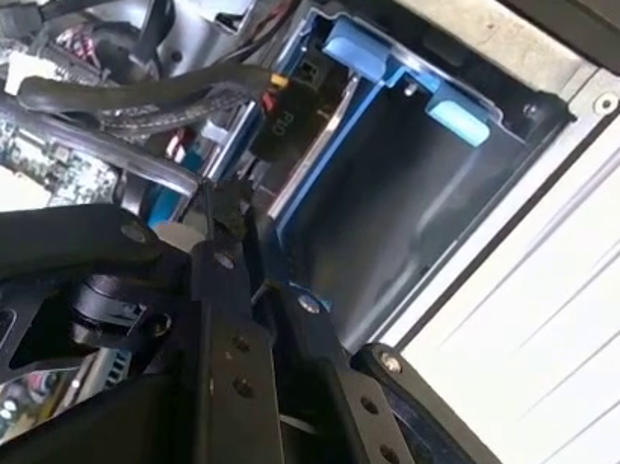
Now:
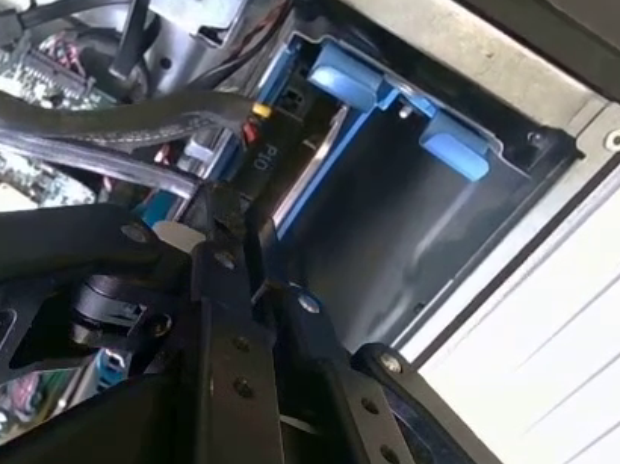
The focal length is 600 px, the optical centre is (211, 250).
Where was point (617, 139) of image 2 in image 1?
[606, 103]
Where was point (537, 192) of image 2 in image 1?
[533, 155]
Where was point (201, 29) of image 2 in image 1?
[218, 16]
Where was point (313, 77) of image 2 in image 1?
[328, 48]
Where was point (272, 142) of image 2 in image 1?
[290, 110]
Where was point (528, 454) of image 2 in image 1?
[524, 440]
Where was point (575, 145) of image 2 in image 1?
[567, 109]
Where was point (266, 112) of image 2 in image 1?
[284, 82]
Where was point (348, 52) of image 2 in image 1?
[360, 27]
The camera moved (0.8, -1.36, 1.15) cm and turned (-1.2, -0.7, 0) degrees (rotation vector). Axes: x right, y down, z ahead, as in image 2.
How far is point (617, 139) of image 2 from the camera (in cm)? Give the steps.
Same point in image 1: (606, 103)
Lens distortion: small
Corrected for the turn = (606, 103) rotated by (1.2, 0.7, 0) degrees = (619, 88)
Parallax in y = 88 - 139 = -51 px
Pixels from centre = 88 - 250 = -162 px
Depth = (focal length * move down - pixels from centre * move ahead) / parallax = (600 * (-1.36) - (-162) * 1.15) / (-51) = (-816 - (-186.3)) / (-51) = -629.7 / (-51) = 12.3 cm
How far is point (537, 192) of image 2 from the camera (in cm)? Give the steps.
Same point in image 1: (533, 155)
Lens distortion: small
Corrected for the turn = (533, 155) rotated by (1.2, 0.7, 0) degrees = (544, 141)
Parallax in y = 141 - 192 = -51 px
Pixels from centre = 141 - 250 = -109 px
Depth = (focal length * move down - pixels from centre * move ahead) / parallax = (600 * (-1.36) - (-109) * 1.15) / (-51) = (-816 - (-125.35)) / (-51) = -690.65 / (-51) = 13.5 cm
